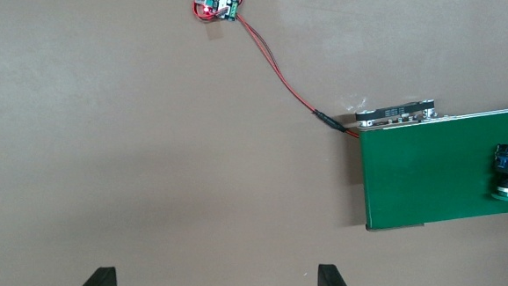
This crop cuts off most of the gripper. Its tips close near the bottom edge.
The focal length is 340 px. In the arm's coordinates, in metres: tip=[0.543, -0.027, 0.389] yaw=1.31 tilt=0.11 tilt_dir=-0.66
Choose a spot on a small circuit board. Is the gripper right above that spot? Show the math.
Small circuit board: at (217, 2)
Where the gripper would land: (244, 136)
Error right in the image ≈ -0.036 m
Error up in the image ≈ 0.206 m
Image right, in the arm's axes = (cos(yaw), sin(yaw)) = (cos(1.31), sin(1.31)) = (0.258, 0.966)
Image up, in the arm's axes = (-sin(yaw), cos(yaw)) = (-0.966, 0.258)
Move = error right · image right + error up · image up = -0.036 · (0.258, 0.966) + 0.206 · (-0.966, 0.258) = (-0.208, 0.018) m
Goal = tip + move = (0.543, -0.027) + (-0.208, 0.018) = (0.335, -0.009) m
Distance to move = √((-0.208)² + 0.018²) = 0.209 m
Lined up (within 0.02 m)? 0.209 ≥ 0.02, so no
